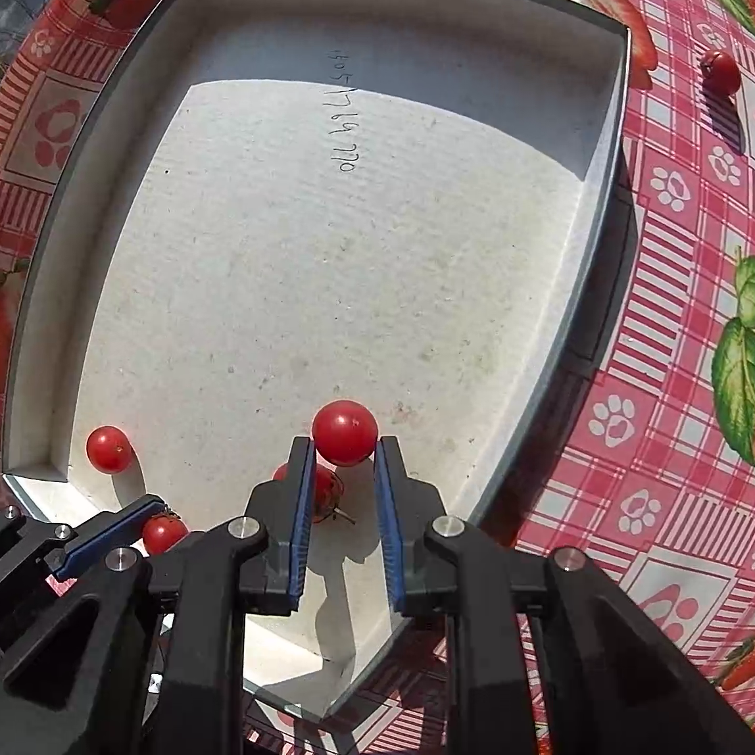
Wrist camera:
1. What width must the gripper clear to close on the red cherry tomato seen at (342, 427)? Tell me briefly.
The estimated width of the red cherry tomato seen at (342, 427) is 0.8 in.
